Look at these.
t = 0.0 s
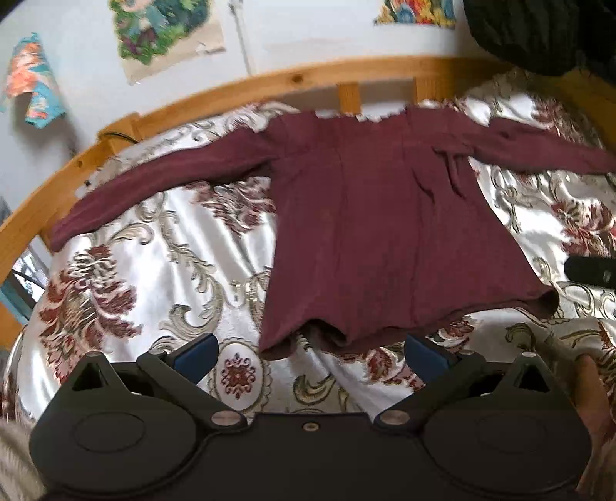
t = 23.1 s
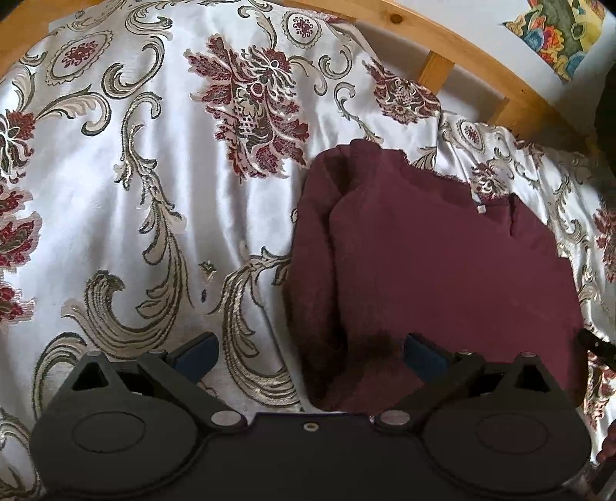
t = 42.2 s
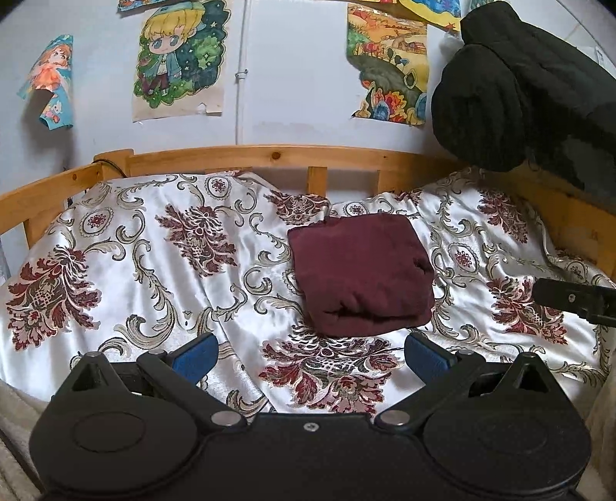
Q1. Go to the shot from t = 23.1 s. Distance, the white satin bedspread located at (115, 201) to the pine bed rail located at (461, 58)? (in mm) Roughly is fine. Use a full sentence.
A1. The direct distance between the white satin bedspread located at (115, 201) and the pine bed rail located at (461, 58) works out to 555 mm.

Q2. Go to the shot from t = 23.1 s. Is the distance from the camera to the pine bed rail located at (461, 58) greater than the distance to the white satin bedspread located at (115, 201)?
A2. Yes

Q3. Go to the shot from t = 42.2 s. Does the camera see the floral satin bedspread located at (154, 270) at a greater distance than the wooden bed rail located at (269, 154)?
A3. No

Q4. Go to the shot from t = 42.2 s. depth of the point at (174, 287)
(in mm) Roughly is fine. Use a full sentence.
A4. The camera sees the point at (174, 287) at a depth of 365 mm.

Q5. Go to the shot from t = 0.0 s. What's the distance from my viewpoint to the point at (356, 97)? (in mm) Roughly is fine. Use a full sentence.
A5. The point at (356, 97) is at a depth of 571 mm.

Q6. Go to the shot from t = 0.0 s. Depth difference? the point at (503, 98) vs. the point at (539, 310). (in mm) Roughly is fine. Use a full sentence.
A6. The depth of the point at (503, 98) exceeds that of the point at (539, 310) by 223 mm.

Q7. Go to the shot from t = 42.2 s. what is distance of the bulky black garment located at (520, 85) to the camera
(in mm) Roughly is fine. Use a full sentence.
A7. The bulky black garment located at (520, 85) sits 395 mm from the camera.

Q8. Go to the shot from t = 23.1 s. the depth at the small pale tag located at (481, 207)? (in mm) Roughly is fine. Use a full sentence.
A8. Relative to the camera, the small pale tag located at (481, 207) sits at a depth of 322 mm.

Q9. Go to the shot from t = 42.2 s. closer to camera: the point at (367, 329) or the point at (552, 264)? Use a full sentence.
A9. Between the point at (367, 329) and the point at (552, 264), the one more in the foreground is the point at (367, 329).

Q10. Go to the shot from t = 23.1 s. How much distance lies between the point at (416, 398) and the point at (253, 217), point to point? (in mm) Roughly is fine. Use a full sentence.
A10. The actual distance between the point at (416, 398) and the point at (253, 217) is close to 188 mm.

